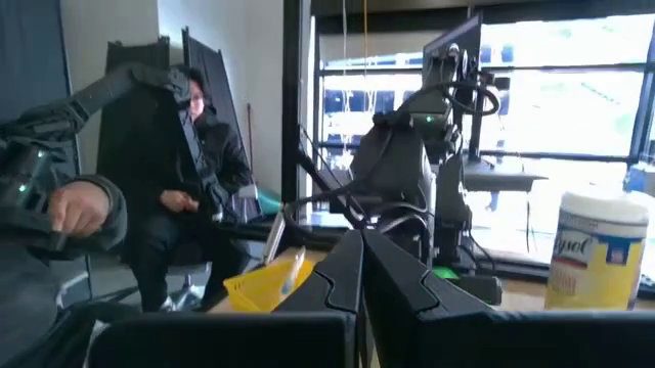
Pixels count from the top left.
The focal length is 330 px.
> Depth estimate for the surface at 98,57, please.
252.8cm
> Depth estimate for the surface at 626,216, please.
43.8cm
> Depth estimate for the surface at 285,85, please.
73.1cm
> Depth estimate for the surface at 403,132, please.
30.0cm
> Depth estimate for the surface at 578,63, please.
290.6cm
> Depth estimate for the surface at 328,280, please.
6.9cm
